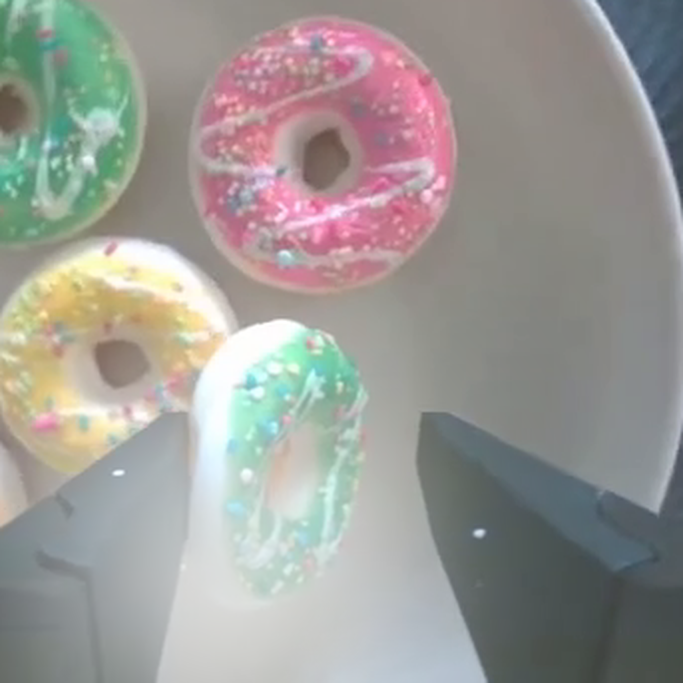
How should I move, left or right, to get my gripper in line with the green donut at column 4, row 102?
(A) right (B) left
B
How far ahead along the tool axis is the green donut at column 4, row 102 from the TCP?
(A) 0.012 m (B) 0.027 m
B
